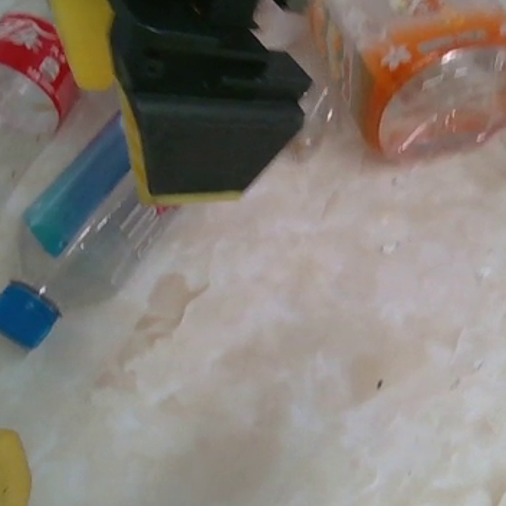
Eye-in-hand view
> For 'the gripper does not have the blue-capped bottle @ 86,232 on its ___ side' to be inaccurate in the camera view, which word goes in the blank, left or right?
Left.
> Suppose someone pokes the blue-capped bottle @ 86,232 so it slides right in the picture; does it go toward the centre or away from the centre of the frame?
Toward the centre.
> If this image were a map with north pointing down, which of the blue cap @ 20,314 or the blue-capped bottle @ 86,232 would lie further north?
The blue cap.
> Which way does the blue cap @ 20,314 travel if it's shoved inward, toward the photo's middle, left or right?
Right.
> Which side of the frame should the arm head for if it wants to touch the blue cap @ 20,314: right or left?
Left.
